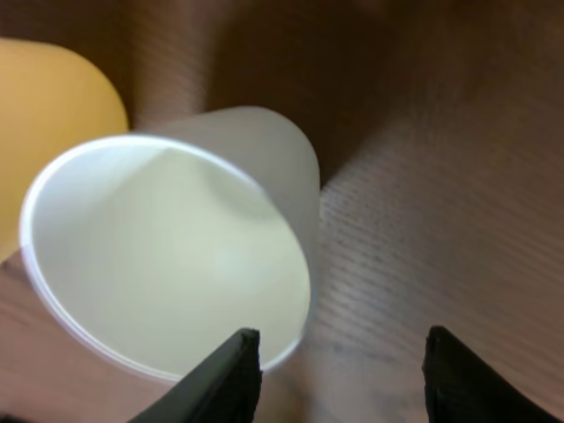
Is the yellow cup positioned to the left or right of the gripper in this frame?
A. left
B. right
A
How far forward, along the gripper's axis, is the yellow cup from the tips of the jaws?
A. 114 millimeters
B. 53 millimeters
B
Is the yellow cup higher or lower than the gripper's aim point in the wrist camera, and by what distance?
A. down: 52 millimeters
B. up: 52 millimeters
B
